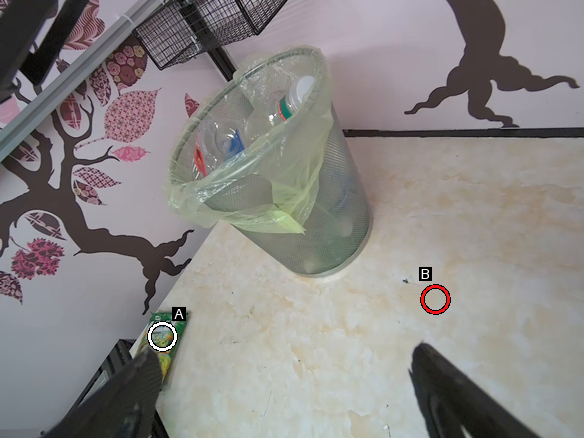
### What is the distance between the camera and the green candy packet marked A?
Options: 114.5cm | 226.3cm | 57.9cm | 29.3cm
57.9cm

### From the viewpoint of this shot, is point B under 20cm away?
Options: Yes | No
No

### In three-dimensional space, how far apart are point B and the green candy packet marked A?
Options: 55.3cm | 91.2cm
55.3cm

